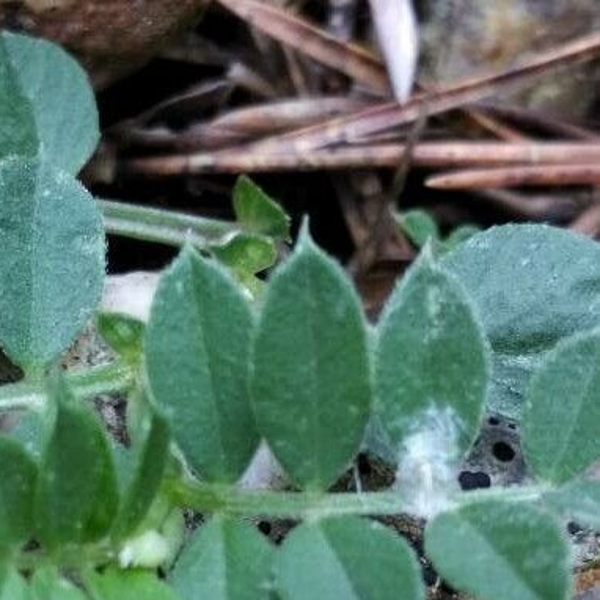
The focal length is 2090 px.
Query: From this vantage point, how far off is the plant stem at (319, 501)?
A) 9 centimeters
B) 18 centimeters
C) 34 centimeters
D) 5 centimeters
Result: A
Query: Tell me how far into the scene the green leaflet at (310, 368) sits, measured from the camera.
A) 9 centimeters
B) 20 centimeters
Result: A
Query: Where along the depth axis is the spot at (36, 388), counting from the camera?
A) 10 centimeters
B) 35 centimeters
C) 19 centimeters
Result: A
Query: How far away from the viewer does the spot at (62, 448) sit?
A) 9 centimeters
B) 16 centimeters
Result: A
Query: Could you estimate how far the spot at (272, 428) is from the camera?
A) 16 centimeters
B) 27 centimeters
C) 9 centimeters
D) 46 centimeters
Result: C
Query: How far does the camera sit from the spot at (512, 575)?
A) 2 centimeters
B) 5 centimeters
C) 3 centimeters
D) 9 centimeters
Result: D
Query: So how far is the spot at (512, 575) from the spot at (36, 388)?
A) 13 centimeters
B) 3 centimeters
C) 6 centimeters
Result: B
